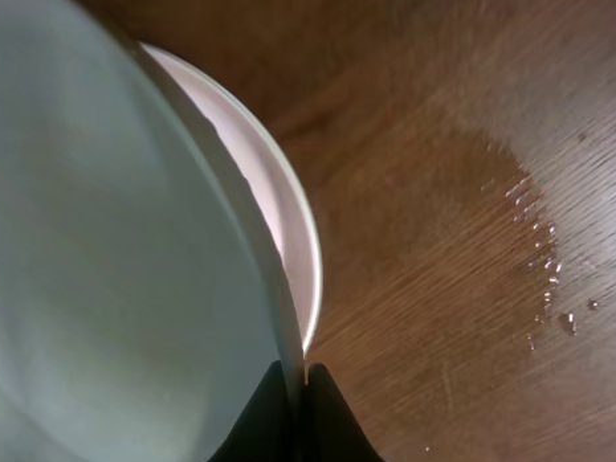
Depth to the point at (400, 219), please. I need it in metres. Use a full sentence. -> The point at (400, 219) lies at roughly 0.181 meters from the camera.
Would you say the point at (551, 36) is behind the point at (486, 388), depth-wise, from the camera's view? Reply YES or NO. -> NO
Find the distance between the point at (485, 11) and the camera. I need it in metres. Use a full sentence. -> The estimated depth of the point at (485, 11) from the camera is 0.154 meters.
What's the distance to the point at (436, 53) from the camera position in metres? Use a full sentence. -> The distance between the lens and the point at (436, 53) is 0.160 meters.
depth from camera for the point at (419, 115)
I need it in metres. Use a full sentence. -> Seen from the camera, the point at (419, 115) lies at a depth of 0.168 meters.
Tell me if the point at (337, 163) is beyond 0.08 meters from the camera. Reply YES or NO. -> YES
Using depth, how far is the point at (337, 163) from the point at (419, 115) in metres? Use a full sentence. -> A straight line from the point at (337, 163) to the point at (419, 115) would be 0.037 meters long.
